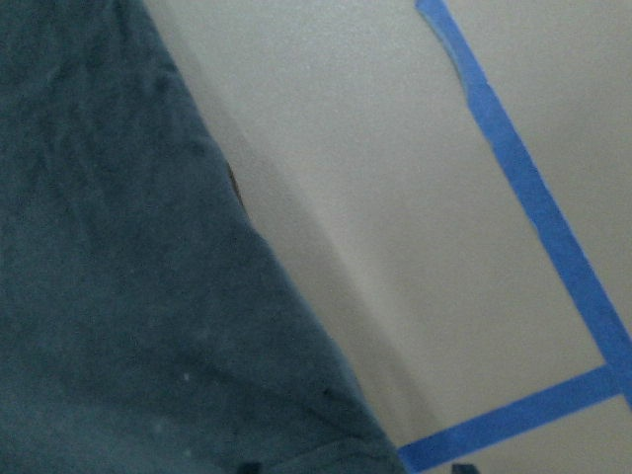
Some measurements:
Of point [434, 222] and point [83, 193], the one nearer the lens is point [434, 222].
The image puts point [563, 251] at a depth of 15.0 centimeters.
By my estimate, point [434, 311] is 15.7 centimeters from the camera.
